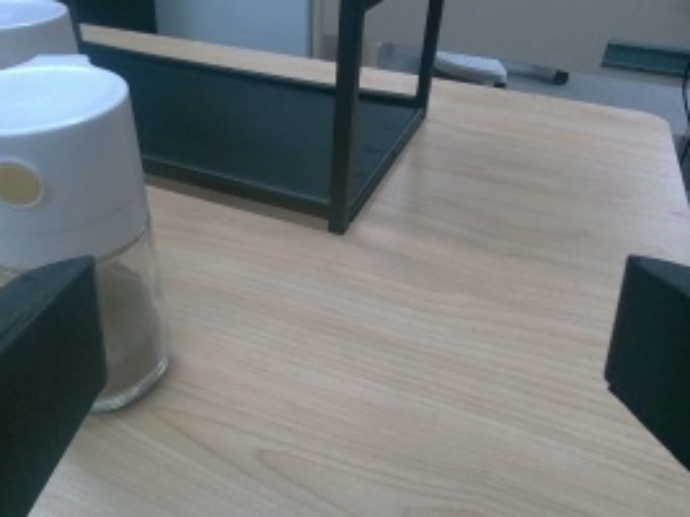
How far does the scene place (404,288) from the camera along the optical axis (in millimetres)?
356

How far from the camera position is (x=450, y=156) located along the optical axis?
50.5 centimetres

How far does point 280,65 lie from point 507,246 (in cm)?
41.6

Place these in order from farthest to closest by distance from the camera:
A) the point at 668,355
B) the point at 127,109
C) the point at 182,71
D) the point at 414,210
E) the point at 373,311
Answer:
the point at 182,71, the point at 414,210, the point at 373,311, the point at 127,109, the point at 668,355

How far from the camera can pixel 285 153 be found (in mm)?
480

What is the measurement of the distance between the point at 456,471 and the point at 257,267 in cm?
17.8

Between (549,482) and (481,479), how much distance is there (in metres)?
0.029

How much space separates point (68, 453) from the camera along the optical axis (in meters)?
0.248

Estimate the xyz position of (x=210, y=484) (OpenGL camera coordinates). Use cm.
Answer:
(-5.9, -9.8, -24.3)

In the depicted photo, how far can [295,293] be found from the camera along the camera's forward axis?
34.8 cm

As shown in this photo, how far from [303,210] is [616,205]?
0.803 ft

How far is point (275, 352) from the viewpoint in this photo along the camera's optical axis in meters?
0.307

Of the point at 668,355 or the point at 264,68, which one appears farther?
the point at 264,68

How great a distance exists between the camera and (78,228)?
198 mm

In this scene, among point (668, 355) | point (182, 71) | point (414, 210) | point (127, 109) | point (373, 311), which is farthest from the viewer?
point (182, 71)

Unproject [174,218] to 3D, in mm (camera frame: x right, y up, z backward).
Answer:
(-127, 30, -409)

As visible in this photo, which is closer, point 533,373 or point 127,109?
point 127,109

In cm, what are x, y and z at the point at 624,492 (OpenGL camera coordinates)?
(12.0, -10.1, -25.3)

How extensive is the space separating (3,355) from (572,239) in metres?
0.401

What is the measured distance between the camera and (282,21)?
193.0cm

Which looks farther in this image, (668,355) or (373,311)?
(373,311)

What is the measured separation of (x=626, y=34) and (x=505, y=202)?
129.3 cm

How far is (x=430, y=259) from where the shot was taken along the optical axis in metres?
0.382
